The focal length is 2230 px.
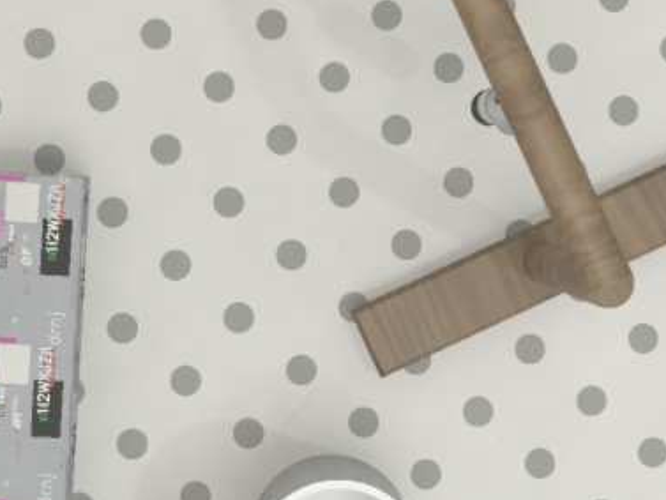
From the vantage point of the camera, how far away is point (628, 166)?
924 millimetres

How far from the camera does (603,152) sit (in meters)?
0.92

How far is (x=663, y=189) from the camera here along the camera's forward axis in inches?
35.96

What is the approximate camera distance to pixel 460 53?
0.92m

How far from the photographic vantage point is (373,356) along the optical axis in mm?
912

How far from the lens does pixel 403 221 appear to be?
921mm

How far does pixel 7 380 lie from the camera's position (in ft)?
2.89

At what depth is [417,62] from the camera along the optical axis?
91.9 centimetres

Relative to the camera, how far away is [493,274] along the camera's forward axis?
2.991 feet
